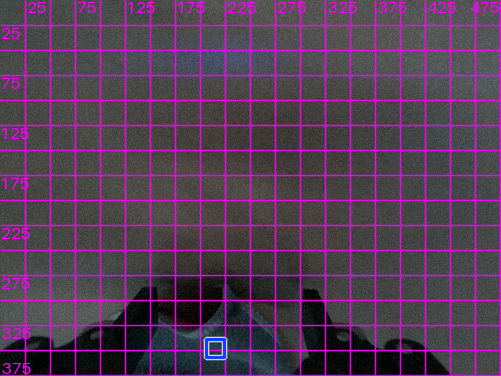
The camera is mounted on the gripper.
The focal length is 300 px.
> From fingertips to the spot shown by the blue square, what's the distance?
2.5 cm.
